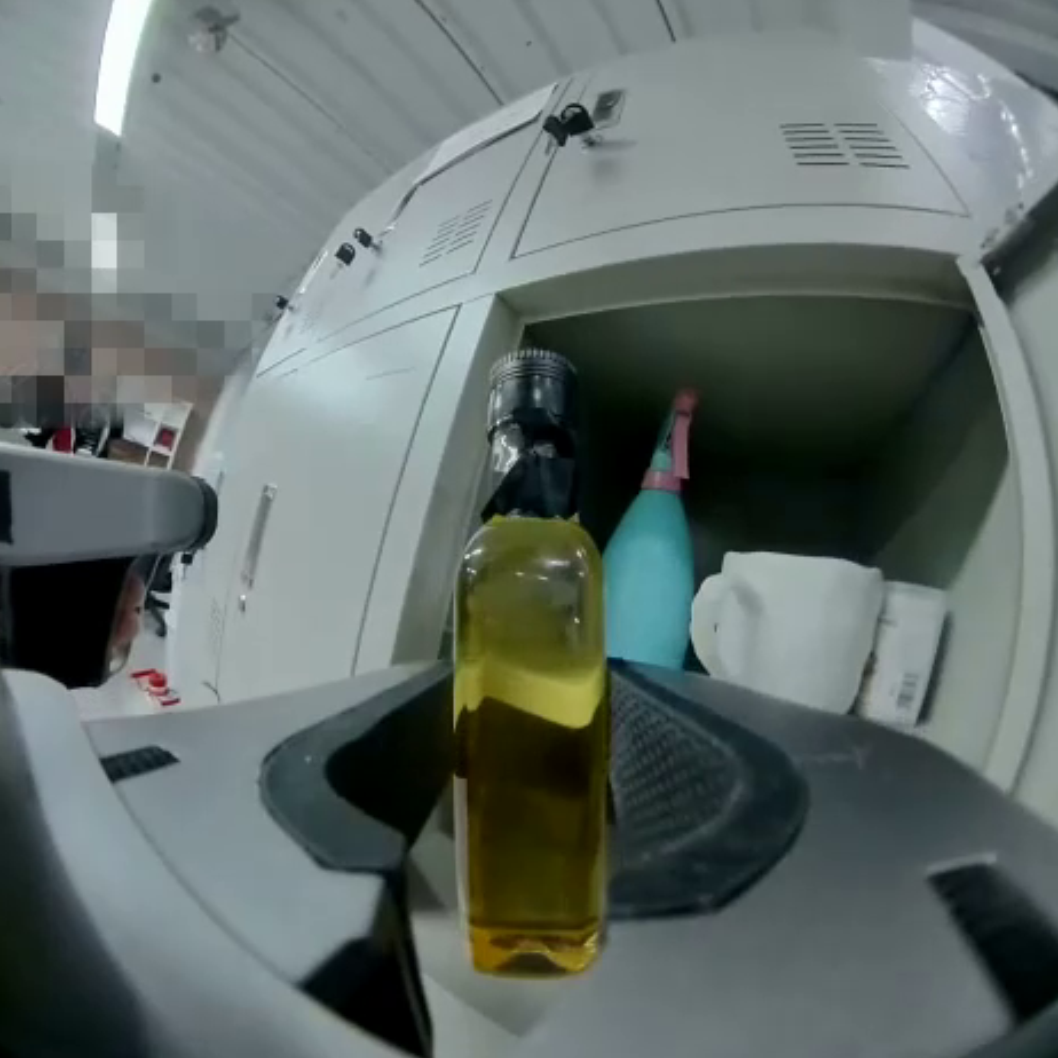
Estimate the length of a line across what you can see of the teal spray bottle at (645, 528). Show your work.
Actual span: about 5.2 cm
Edges: (617, 528), (688, 530)
Span in pixels = sqrt((688 - 617)^2 + (530 - 528)^2) = 71 px
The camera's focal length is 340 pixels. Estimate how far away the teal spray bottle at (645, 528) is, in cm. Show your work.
Distance from the camera = focal length * actual span / span in pixels = 340 * 5.2 / 71 = 24.9 cm
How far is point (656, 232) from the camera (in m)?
0.149
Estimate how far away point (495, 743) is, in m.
0.087
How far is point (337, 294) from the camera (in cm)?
38.9
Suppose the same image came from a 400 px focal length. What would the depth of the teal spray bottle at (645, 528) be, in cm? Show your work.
Distance from the camera = focal length * actual span / span in pixels = 400 * 5.2 / 71 = 29.3 cm
